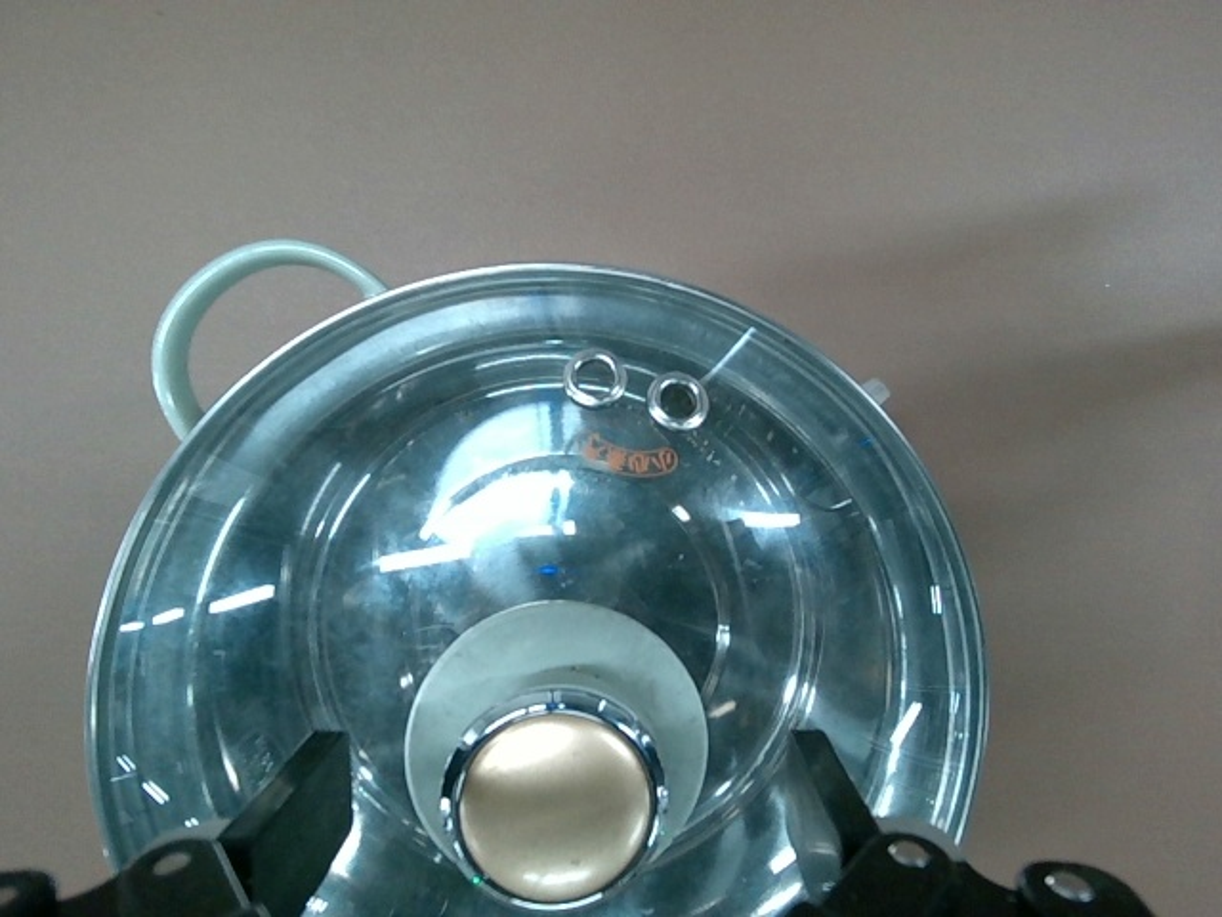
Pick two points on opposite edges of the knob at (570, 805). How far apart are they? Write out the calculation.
Actual size ~ 3.6 cm
Edge pixels: (457, 826), (650, 791)
Apparent size = sqrt((650 - 457)**2 + (826 - 791)**2) = 196 px
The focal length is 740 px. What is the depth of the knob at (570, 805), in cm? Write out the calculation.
Depth = focal length * actual size / apparent size = 740 * 3.6 / 196 = 13.6 cm
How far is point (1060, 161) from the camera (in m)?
0.341
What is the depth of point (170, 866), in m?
0.102
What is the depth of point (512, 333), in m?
0.178
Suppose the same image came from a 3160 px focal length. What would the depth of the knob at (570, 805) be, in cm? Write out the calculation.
Depth = focal length * actual size / apparent size = 3160 * 3.6 / 196 = 58.0 cm
